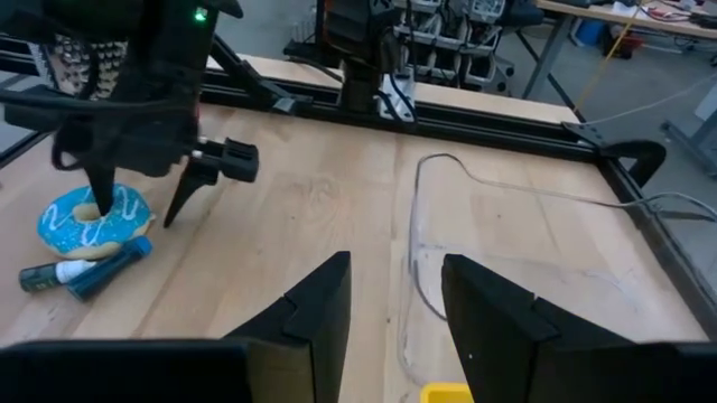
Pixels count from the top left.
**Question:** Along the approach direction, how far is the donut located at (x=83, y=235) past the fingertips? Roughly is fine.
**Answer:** 7 in or so.

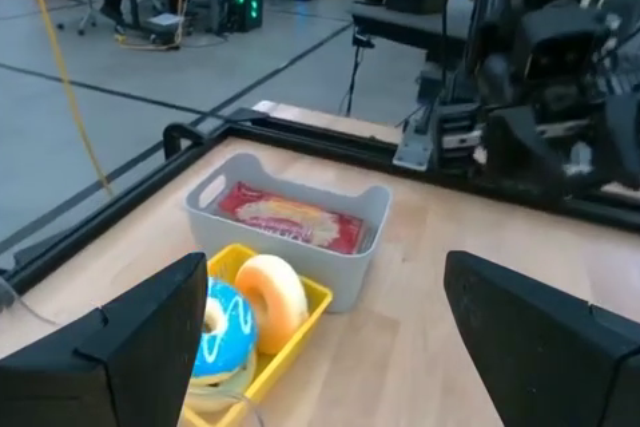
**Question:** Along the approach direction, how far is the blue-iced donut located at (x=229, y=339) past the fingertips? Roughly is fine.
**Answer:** 6 in or so.

